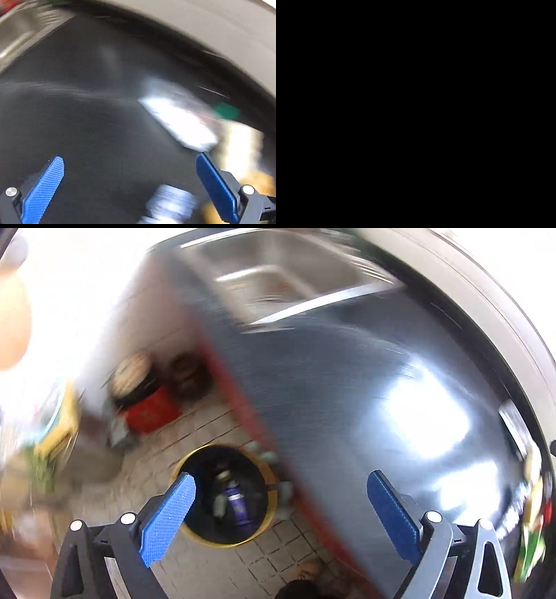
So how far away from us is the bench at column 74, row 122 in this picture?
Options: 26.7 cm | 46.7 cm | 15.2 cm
26.7 cm
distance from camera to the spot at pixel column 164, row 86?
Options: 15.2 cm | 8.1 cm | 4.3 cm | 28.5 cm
28.5 cm
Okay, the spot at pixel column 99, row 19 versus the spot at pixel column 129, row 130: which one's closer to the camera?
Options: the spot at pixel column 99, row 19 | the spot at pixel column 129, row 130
the spot at pixel column 129, row 130
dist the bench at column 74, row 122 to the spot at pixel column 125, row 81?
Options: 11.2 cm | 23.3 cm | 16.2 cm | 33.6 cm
11.2 cm
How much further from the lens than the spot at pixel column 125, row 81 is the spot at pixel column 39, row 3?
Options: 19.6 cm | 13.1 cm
19.6 cm
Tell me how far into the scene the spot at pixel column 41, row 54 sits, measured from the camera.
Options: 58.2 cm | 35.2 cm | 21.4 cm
35.2 cm
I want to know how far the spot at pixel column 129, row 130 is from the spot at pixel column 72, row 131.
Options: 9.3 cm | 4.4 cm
9.3 cm
